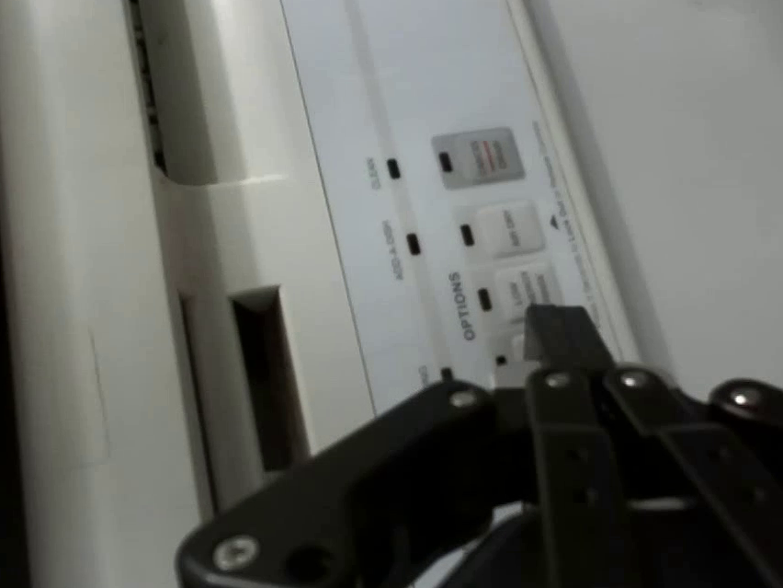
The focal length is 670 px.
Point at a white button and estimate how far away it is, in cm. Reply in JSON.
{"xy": [508, 221], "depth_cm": 18.6}
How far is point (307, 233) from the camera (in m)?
0.172
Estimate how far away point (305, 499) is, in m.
0.094
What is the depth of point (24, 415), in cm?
13.2
